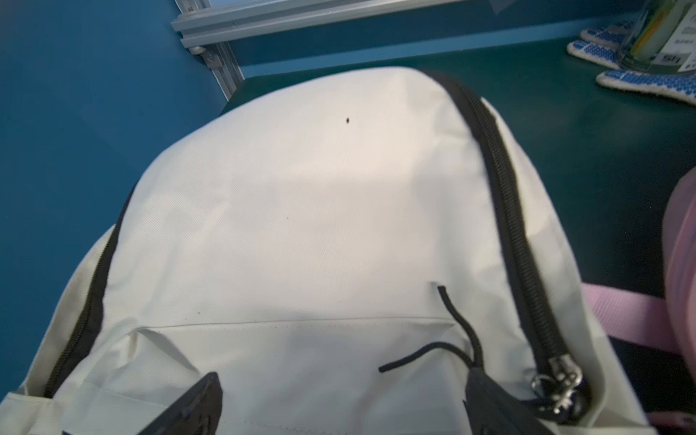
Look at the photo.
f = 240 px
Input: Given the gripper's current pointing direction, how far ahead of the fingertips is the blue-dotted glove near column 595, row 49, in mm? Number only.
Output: 261
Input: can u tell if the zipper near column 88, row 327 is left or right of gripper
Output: left
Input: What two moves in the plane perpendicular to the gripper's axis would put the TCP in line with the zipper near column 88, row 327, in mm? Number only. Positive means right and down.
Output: [-187, 51]
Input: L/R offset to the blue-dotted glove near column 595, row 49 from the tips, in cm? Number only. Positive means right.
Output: 28
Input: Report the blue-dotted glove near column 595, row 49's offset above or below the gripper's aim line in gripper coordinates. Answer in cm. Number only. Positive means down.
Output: -13
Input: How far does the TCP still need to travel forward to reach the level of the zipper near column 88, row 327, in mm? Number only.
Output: 66
